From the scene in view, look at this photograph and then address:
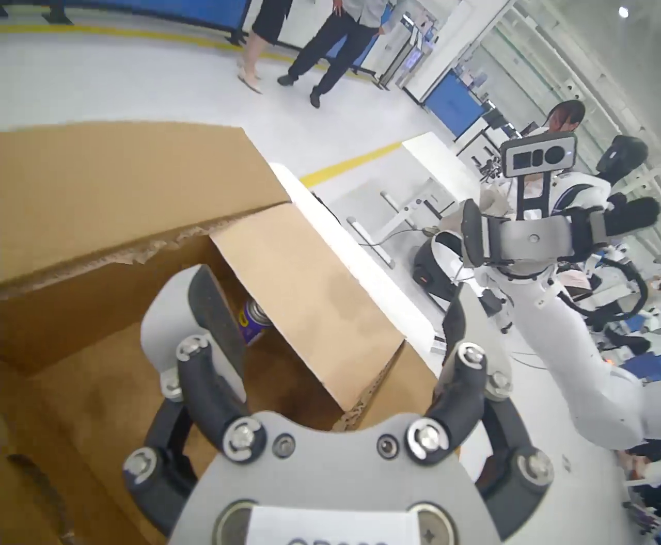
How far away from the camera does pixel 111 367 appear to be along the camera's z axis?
25.8cm

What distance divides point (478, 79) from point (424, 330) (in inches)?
297.78

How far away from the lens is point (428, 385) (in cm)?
28.5

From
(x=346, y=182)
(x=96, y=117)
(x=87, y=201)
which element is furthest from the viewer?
(x=346, y=182)

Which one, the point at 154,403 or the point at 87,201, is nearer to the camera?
the point at 87,201

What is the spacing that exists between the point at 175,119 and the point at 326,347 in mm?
1739

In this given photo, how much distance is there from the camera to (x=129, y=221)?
193mm

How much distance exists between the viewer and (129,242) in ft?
0.619

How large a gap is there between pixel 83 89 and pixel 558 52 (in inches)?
326.64

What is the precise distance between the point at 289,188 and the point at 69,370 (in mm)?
491

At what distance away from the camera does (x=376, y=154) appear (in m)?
2.844

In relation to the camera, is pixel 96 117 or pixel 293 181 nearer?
pixel 293 181

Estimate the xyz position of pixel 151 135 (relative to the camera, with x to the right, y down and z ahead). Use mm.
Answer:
(-180, -133, 228)

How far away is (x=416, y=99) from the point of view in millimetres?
5962

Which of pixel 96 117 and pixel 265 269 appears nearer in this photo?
pixel 265 269

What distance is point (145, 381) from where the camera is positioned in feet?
0.885

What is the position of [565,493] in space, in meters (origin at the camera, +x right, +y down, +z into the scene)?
(1.868, 1.813, 1.745)

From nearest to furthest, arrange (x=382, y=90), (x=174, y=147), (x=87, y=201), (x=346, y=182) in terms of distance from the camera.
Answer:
(x=87, y=201), (x=174, y=147), (x=346, y=182), (x=382, y=90)

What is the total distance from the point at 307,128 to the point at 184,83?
1.013m

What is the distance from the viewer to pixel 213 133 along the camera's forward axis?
0.283 m

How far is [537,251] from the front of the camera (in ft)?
0.728

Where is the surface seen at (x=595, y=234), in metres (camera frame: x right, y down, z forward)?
(0.206, -0.031, 0.182)

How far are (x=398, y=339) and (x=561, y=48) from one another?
836.6 centimetres
